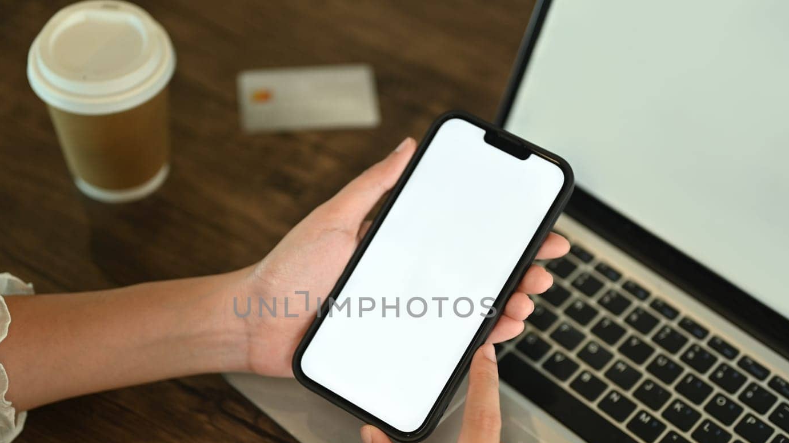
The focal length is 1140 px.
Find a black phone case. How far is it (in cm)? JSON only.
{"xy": [498, 302], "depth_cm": 51.7}
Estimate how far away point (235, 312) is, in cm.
54.9
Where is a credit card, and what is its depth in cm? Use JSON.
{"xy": [307, 99], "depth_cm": 65.9}
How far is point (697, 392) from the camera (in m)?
0.552
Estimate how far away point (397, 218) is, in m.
0.533
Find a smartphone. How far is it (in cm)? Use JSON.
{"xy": [432, 276], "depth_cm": 52.5}
